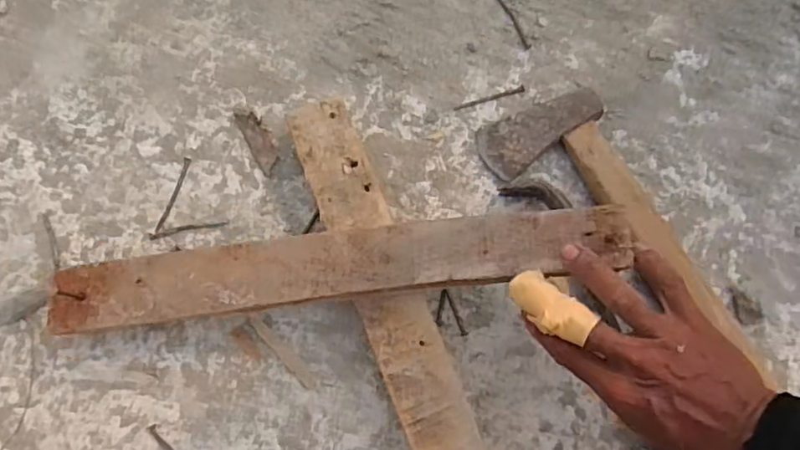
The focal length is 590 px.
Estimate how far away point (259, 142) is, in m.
0.552
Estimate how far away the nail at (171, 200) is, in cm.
54.4
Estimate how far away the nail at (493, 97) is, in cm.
57.0
